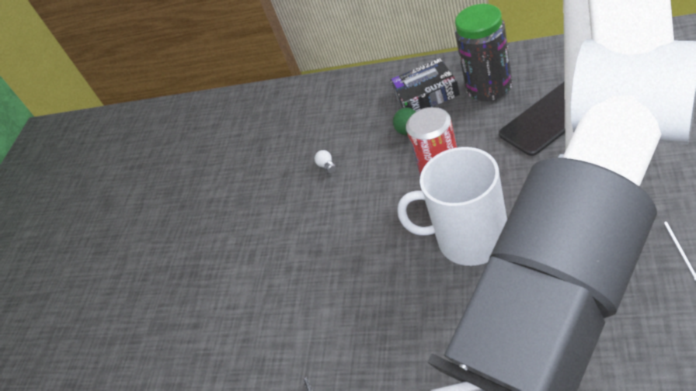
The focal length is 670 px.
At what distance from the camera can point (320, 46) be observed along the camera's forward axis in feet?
7.815

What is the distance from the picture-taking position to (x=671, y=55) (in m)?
0.378

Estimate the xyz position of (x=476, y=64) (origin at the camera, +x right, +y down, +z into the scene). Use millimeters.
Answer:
(178, -181, 928)

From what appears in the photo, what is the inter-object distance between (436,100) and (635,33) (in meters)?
0.617

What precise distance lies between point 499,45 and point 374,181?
252mm

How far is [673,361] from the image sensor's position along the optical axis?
2.172ft

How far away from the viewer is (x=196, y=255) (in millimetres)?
941

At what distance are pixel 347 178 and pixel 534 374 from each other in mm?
645

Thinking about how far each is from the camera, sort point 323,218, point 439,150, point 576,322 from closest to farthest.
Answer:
point 576,322 → point 439,150 → point 323,218

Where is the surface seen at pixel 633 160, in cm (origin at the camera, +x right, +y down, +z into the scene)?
(16.0, -1.9, 37.5)

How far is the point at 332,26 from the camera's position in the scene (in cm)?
231.3

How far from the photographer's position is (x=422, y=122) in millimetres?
791

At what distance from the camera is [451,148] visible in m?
0.802

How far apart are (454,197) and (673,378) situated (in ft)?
1.024

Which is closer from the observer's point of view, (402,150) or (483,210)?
(483,210)

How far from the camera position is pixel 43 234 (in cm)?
106.5

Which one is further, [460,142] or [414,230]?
[460,142]

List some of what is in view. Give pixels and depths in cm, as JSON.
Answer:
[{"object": "box", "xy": [425, 86], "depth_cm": 99.7}, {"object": "bulb", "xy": [325, 160], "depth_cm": 96.6}, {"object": "jar", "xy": [483, 52], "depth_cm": 91.0}, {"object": "phone", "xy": [537, 123], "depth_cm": 91.2}]
